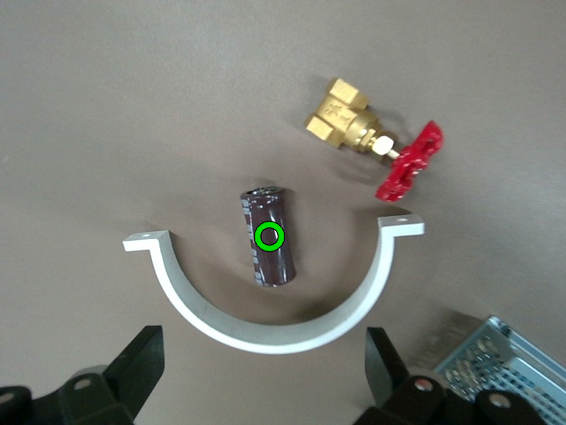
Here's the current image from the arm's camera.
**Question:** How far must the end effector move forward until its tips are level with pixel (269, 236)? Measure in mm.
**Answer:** 57

